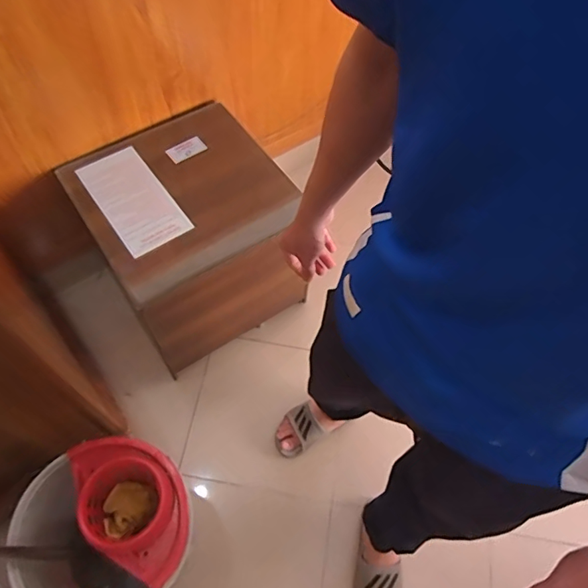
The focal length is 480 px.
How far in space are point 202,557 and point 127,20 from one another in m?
1.166

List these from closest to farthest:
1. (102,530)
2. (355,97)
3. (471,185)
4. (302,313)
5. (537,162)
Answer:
(537,162) < (471,185) < (355,97) < (102,530) < (302,313)

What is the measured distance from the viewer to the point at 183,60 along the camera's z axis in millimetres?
1126

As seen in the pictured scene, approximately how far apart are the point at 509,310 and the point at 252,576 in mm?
1060

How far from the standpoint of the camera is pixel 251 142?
1177mm

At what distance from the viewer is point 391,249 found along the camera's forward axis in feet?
1.451

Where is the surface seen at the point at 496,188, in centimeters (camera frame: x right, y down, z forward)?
(11.6, -6.1, 27.8)

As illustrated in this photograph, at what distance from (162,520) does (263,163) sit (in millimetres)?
783

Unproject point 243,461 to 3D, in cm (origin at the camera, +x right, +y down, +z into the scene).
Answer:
(-12.9, 42.7, 123.5)

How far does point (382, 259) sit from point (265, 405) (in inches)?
35.99

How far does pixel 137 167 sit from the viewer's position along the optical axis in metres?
1.117

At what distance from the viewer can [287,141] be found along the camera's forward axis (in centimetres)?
152.5

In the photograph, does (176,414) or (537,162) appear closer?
(537,162)

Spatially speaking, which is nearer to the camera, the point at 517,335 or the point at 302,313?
the point at 517,335

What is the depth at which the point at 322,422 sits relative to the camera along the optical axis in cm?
121.6

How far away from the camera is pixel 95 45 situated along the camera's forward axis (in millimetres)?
980

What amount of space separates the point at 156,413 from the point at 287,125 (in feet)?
3.003

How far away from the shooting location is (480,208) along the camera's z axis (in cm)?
29.2

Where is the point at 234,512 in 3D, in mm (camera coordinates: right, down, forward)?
(-143, 524, 1165)

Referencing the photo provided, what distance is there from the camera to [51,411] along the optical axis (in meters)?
1.016

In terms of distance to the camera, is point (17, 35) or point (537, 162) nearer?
point (537, 162)

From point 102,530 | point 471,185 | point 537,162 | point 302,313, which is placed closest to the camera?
point 537,162

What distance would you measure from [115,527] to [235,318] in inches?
21.31
